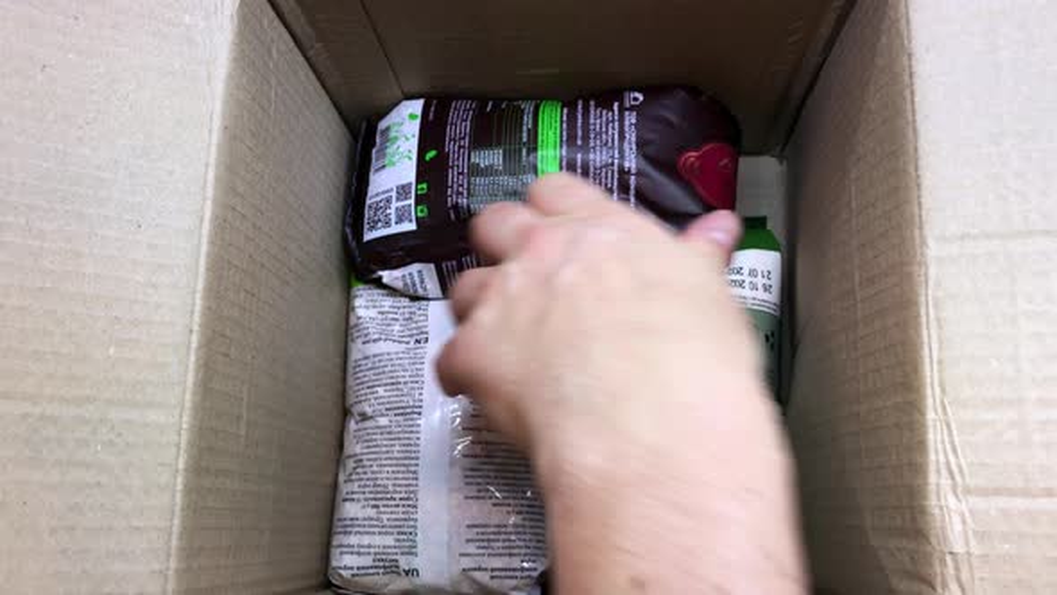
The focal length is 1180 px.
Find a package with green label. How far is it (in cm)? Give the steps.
Location: (518, 151)
Edge pixels: (350, 208), (737, 126)
Span in pixels = √((737 - 350)² + (208 - 126)²) = 396 px
Real span ≈ 18.5 cm
Depth = focal length · real span / span in pixels = 1180 · 18.5 / 396 = 55.1 cm
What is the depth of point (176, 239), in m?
0.439
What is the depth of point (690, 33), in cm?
53.5
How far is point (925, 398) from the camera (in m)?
0.412
